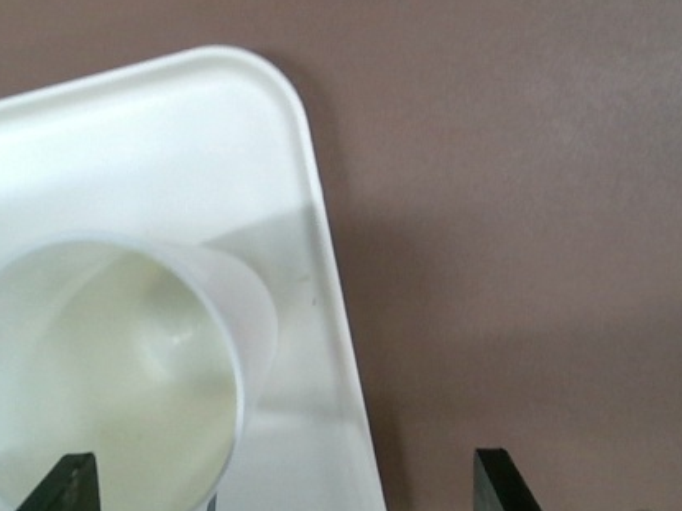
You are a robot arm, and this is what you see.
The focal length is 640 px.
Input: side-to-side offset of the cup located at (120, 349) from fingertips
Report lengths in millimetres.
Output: Best guess: 65 mm left.
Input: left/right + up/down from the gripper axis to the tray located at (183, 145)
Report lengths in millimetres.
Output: You'd move 41 mm left and 82 mm up.
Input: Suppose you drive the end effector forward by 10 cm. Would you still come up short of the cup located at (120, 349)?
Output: no
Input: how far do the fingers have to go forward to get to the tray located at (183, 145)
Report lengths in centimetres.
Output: I'd say 7.7 cm.
